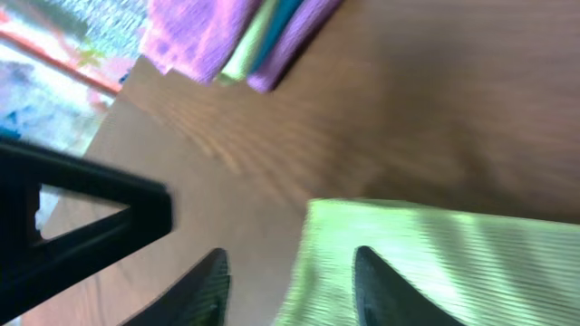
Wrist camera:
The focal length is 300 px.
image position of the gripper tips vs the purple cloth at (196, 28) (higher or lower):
lower
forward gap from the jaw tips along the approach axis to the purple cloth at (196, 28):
25 centimetres
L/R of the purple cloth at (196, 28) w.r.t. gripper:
left
